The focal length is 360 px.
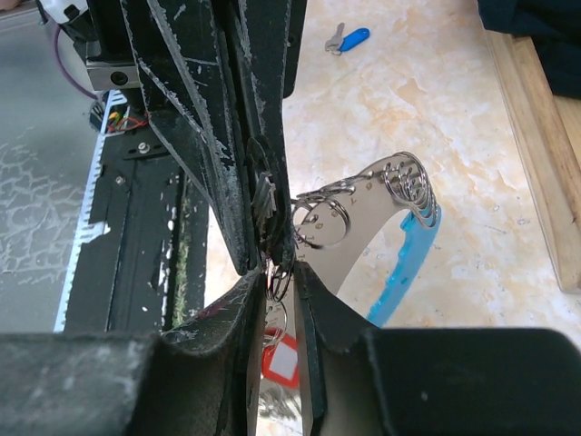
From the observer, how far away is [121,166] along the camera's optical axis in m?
0.451

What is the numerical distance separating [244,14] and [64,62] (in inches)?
25.16

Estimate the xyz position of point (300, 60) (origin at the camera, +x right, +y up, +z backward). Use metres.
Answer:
(0.014, 0.212, -0.468)

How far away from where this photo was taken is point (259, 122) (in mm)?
91

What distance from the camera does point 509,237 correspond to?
320mm

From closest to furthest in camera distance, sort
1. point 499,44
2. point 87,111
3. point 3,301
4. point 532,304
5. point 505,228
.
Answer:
point 532,304 < point 505,228 < point 499,44 < point 3,301 < point 87,111

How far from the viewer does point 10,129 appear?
530 millimetres

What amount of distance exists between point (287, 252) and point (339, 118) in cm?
34.0

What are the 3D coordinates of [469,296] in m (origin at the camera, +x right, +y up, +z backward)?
(0.156, -0.066, -0.307)

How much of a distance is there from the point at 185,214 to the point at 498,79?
15.16 inches

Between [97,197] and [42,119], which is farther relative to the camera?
[42,119]

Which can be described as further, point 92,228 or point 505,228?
point 92,228

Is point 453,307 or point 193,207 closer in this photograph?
point 453,307

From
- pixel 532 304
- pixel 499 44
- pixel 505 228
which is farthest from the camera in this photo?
pixel 499 44

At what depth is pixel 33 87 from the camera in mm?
565

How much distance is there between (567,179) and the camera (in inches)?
10.92

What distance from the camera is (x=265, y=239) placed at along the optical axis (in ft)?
0.321

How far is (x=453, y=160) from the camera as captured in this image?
1.190ft

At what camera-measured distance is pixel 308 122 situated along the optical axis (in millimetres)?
423

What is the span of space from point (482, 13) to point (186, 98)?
35.9cm

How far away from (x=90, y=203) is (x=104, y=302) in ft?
0.440

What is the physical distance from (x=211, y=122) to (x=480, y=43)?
0.452 m

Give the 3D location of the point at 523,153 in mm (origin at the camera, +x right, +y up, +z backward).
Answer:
(227, 65, -342)
